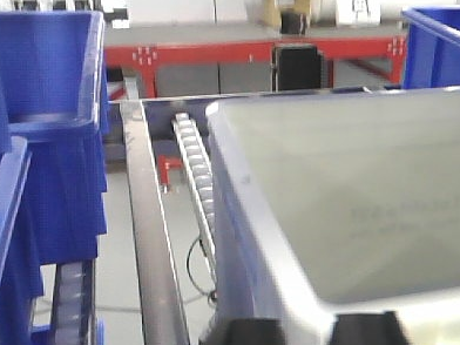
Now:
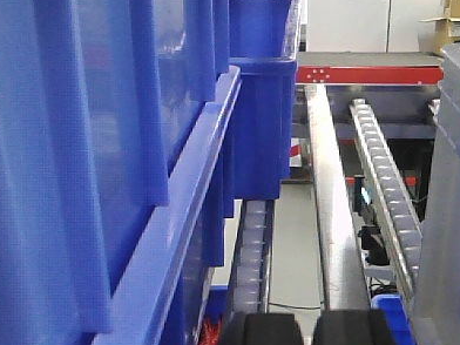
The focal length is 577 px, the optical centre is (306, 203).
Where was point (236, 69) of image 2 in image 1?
[22, 143]
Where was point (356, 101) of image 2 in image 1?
[178, 116]
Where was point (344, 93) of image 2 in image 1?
[165, 107]
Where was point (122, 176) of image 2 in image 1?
out of view
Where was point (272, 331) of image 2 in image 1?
on the gripper
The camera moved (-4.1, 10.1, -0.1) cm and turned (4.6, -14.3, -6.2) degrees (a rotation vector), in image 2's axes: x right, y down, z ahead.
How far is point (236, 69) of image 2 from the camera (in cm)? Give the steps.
Match in image 1: (22, 143)
Lens distortion: small
Corrected for the turn = (22, 143) rotated by (-4.6, 14.3, 6.2) degrees = (190, 172)
Disparity in y = 172 - 69 = 103 px
Pixels from centre = 172 - 203 = -31 px
Depth = (focal length * move down - pixels from centre * move ahead) / disparity = (577 * 10.1 - (-31) * (-0.1)) / 103 = (5827.7 - 3.1) / 103 = 5824.6 / 103 = 56.5 cm
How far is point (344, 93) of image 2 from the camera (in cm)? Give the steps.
Match in image 1: (165, 107)
Lens distortion: small
Corrected for the turn = (165, 107) rotated by (-4.6, 14.3, 6.2) degrees = (320, 150)
Disparity in y = 150 - 93 = 57 px
Pixels from centre = 150 - 203 = -53 px
Depth = (focal length * move down - pixels from centre * move ahead) / disparity = (577 * 10.1 - (-53) * (-0.1)) / 57 = (5827.7 - 5.3) / 57 = 5822.4 / 57 = 102.1 cm
